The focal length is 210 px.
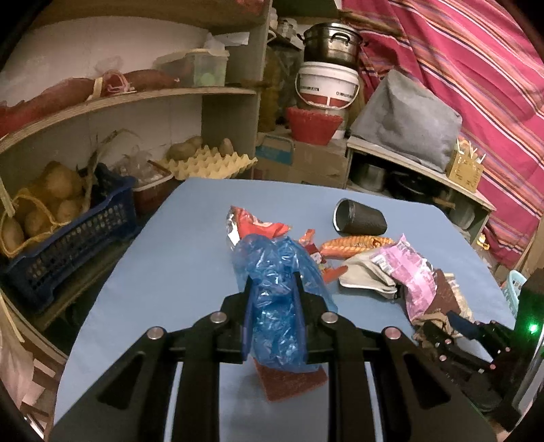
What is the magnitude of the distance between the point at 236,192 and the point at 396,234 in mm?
336

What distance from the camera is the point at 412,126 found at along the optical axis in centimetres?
65.8

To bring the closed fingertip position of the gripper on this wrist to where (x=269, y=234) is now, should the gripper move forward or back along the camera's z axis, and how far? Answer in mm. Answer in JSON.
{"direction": "forward", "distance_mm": 142}

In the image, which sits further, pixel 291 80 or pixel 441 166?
pixel 291 80

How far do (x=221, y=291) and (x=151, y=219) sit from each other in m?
0.21

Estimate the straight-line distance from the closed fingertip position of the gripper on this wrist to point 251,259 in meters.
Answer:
0.02

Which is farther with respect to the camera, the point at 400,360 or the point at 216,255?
the point at 216,255

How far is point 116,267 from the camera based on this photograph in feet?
0.76

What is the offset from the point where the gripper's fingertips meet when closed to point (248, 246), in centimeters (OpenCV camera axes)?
(-1.7, -1.9, 1.4)

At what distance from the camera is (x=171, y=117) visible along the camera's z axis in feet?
2.08

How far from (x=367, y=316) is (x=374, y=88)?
1.17 m

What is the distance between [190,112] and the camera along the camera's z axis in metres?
0.71

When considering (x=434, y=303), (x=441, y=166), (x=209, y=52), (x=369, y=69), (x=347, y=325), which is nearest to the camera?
(x=347, y=325)

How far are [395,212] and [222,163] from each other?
1.854 ft

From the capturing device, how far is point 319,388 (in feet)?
0.48

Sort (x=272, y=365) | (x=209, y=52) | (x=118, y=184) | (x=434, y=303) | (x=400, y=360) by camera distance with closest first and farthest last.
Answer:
(x=400, y=360)
(x=272, y=365)
(x=434, y=303)
(x=118, y=184)
(x=209, y=52)

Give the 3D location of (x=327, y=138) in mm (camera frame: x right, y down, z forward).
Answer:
(215, -334, 757)

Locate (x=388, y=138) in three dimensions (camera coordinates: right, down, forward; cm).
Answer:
(52.5, -38.1, 78.6)

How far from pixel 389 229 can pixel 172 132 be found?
76.2 cm

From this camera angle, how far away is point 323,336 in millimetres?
66

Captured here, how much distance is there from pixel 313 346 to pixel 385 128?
995 mm

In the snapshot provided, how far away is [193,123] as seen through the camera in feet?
2.46

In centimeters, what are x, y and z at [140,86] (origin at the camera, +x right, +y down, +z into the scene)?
(-28.6, -29.7, 31.3)

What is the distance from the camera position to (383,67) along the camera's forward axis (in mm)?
781

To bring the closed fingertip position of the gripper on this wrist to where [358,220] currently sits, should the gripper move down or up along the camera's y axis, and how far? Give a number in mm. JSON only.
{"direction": "up", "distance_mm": 39}

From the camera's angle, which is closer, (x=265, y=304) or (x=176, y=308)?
(x=265, y=304)

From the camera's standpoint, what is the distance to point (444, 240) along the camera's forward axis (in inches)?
14.15
